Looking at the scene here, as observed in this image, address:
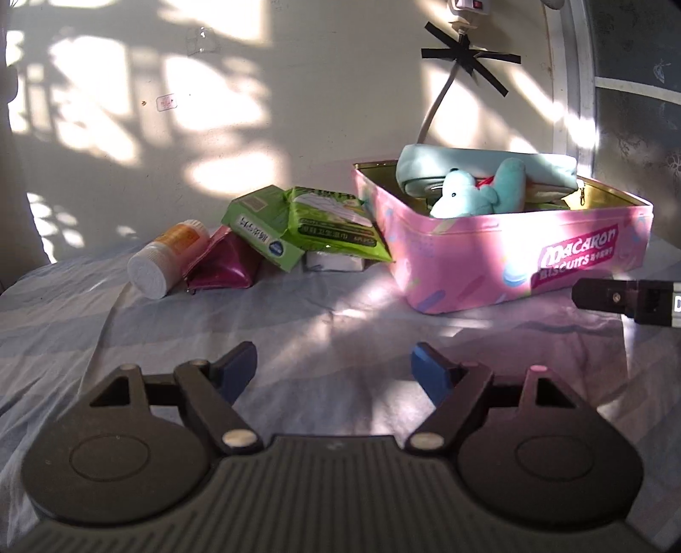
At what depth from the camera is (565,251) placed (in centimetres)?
20.2

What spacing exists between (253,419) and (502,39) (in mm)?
691

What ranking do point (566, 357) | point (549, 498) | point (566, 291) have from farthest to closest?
point (566, 291) > point (566, 357) > point (549, 498)

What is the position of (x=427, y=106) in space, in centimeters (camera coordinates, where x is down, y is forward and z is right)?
(-28.1, 46.4, 15.7)

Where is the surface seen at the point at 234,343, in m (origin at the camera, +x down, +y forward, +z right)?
(0.049, 0.213, -0.069)

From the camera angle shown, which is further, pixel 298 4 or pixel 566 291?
pixel 298 4

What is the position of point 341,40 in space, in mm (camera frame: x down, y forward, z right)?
(-356, 390, 13)

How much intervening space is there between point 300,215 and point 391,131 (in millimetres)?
302

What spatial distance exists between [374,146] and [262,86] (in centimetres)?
20.1

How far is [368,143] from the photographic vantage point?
479 mm

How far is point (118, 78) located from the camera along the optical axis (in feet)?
1.10

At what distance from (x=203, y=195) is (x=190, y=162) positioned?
0.06 meters

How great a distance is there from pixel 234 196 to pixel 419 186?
0.29m

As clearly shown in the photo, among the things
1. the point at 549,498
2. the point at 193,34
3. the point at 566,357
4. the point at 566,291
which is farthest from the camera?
the point at 193,34

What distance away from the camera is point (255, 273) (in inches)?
11.53

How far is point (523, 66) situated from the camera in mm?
447

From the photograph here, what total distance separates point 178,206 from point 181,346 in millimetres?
327

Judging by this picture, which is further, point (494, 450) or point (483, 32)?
point (483, 32)

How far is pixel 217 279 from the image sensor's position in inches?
11.06

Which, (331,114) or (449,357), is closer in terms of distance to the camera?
(449,357)

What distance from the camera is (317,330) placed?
0.22 meters

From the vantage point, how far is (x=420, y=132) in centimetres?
48.2

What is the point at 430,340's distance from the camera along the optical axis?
0.641ft
